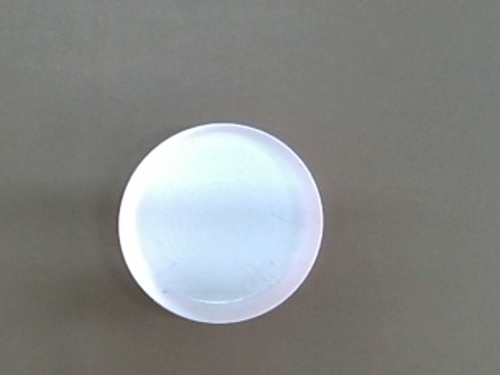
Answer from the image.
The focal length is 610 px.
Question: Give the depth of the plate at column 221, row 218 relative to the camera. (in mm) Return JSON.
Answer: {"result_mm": 564}

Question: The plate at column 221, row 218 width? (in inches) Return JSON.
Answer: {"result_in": 7.4}

